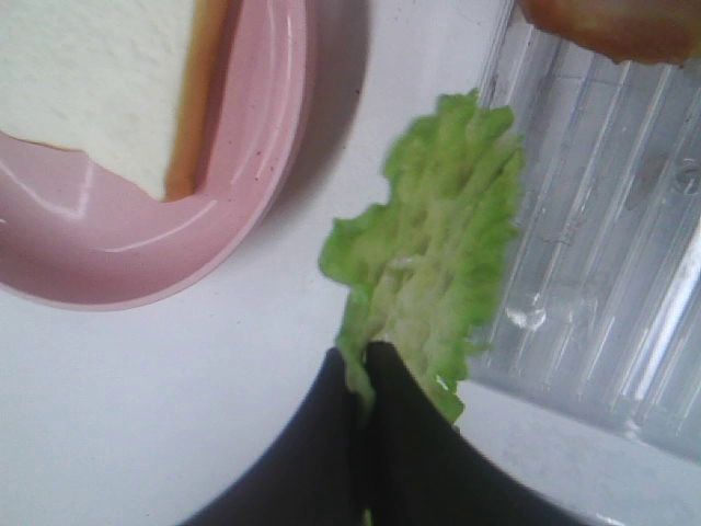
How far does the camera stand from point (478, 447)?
217mm

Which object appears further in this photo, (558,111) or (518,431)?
(518,431)

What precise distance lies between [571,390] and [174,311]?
16.6 centimetres

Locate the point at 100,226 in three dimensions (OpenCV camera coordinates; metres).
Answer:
(-0.107, -0.007, 0.237)

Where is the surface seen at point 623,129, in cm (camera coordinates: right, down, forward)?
(8.7, -3.6, 17.7)

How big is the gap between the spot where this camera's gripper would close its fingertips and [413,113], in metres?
0.109

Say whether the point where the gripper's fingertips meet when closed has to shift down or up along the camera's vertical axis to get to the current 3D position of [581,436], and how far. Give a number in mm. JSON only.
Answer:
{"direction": "down", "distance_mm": 40}

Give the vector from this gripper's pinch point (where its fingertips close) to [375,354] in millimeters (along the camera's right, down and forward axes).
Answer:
(5, -9, -11)

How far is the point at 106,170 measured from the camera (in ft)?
0.750

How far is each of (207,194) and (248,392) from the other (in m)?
0.089

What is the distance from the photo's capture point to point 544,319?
0.198 metres

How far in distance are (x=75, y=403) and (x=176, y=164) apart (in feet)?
0.480

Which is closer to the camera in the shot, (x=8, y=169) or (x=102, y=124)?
(x=102, y=124)

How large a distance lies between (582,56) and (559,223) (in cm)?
5.4

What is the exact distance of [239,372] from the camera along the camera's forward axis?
0.241 m

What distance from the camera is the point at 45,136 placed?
0.208 metres

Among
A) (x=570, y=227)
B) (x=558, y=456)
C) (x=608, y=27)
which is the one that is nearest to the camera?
(x=608, y=27)

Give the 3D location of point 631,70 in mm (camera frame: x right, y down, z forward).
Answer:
(87, -54, 172)

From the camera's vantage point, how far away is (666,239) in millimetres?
181

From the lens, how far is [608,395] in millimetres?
198

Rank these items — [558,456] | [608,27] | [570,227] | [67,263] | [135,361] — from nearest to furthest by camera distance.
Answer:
[608,27], [570,227], [558,456], [67,263], [135,361]

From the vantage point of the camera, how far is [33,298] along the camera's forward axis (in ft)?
0.731

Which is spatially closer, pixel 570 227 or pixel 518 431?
pixel 570 227

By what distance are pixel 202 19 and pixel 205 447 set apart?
18.5 centimetres

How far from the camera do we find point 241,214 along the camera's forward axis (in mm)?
210

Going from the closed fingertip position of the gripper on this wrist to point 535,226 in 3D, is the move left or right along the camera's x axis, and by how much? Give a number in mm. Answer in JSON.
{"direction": "right", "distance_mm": 64}

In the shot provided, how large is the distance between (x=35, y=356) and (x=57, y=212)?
0.082 metres
